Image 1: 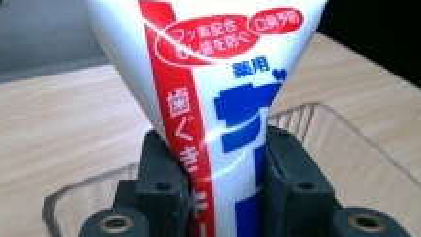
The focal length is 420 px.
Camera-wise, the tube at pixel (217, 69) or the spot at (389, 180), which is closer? the tube at pixel (217, 69)
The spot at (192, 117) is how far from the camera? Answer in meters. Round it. 0.09m
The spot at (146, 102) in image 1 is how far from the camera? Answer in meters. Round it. 0.09m
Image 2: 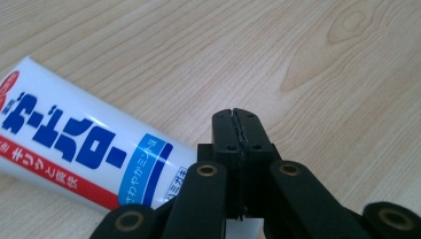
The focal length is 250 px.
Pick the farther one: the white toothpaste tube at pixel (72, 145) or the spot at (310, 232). the white toothpaste tube at pixel (72, 145)
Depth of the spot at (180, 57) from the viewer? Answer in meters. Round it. 0.16m
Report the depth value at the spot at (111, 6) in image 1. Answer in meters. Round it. 0.09m
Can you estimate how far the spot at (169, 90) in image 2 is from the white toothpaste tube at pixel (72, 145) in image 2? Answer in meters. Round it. 0.06m
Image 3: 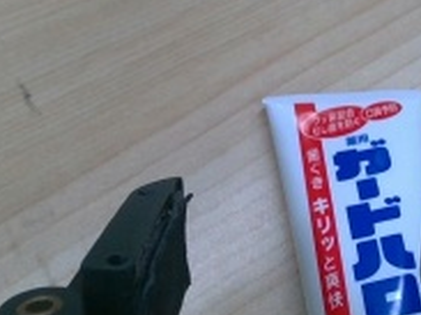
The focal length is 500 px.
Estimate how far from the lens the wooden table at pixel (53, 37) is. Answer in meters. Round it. 0.22m
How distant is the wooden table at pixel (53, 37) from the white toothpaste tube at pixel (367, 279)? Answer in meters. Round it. 0.16m
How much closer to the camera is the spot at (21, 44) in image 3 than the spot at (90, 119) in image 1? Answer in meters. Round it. 0.11m
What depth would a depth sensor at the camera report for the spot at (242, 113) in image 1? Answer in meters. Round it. 0.09m
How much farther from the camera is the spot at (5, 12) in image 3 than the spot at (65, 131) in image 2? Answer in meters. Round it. 0.11m
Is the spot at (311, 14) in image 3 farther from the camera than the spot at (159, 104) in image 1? yes
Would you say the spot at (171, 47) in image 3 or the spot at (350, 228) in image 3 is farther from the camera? the spot at (171, 47) in image 3
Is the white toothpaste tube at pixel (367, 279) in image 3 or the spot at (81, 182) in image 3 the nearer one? the white toothpaste tube at pixel (367, 279) in image 3
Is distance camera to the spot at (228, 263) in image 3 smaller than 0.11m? no
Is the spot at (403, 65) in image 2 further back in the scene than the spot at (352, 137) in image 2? yes
